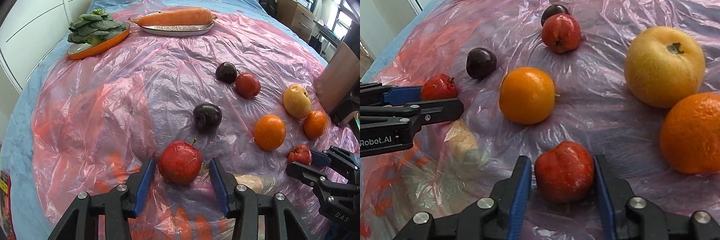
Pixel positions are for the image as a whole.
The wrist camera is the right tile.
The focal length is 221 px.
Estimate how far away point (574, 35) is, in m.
0.17
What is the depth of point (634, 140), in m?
0.12
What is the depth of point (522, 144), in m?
0.14
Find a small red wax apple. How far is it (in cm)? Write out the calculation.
Position in the image: (564, 171)
Edges: (535, 178), (594, 166)
Apparent size = √((594 − 535)² + (178 − 166)²) = 60 px
True size ≈ 2.9 cm
Depth = focal length × true size / apparent size = 221 × 2.9 / 60 = 10.7 cm
